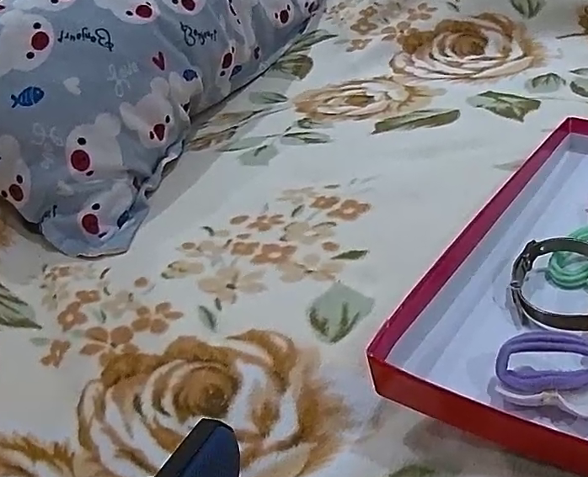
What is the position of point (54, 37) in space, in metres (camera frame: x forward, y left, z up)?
(0.439, 0.244, 0.189)

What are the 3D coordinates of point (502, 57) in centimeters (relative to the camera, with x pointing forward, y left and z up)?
(57.2, -24.2, 22.7)

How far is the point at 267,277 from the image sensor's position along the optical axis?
0.365m

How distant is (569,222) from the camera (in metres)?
0.303

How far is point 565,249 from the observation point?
263 millimetres

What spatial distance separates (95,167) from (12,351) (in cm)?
18.1

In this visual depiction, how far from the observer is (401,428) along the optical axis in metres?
0.242

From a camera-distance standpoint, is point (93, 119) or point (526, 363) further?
point (93, 119)

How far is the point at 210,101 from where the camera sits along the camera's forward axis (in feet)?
2.077

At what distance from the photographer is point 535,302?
0.837 ft

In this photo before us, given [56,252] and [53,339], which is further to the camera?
[56,252]

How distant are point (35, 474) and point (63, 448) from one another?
0.030 meters

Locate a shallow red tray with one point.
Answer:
(409, 310)

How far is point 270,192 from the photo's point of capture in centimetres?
45.6

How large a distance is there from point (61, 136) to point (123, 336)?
0.678 feet

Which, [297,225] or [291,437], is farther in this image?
[297,225]

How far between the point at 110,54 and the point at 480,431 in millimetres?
462

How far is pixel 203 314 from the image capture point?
0.351 metres

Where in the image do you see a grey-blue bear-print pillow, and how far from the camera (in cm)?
(106, 76), 46.7 cm
